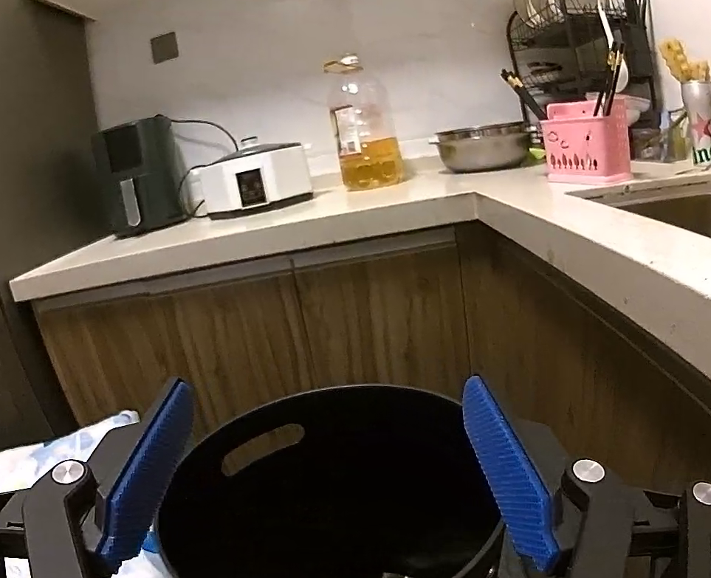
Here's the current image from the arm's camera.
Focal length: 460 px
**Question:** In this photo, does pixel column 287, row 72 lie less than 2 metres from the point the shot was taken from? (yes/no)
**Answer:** yes

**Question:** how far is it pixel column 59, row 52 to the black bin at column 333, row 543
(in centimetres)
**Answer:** about 137.0 centimetres

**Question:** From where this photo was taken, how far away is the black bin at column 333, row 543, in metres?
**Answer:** about 0.382 metres

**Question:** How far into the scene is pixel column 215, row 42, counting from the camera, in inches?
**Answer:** about 45.2 inches

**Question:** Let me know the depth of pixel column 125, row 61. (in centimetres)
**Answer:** about 115.1 centimetres

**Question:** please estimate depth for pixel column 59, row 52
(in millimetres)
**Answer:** about 957 millimetres

